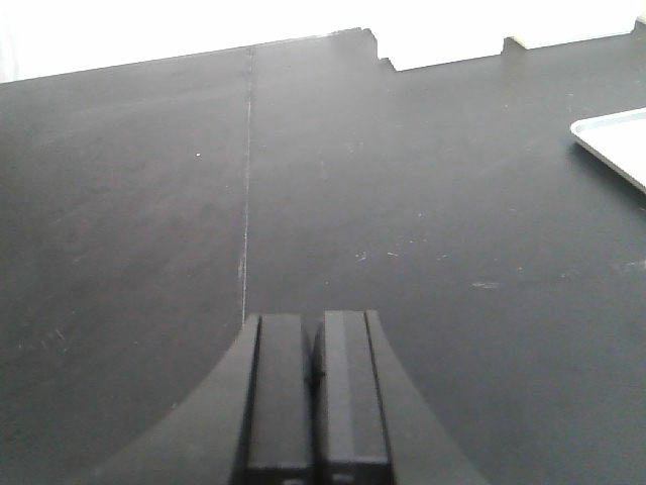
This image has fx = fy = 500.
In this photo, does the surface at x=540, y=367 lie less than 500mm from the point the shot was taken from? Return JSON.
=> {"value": true}
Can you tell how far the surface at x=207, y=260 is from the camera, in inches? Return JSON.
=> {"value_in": 13.9}
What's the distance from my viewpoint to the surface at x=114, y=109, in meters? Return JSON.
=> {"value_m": 0.616}
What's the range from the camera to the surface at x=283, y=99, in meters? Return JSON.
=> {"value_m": 0.576}
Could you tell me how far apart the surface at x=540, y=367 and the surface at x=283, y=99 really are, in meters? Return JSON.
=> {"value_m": 0.416}
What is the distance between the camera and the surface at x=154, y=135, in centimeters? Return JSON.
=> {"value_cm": 53.8}
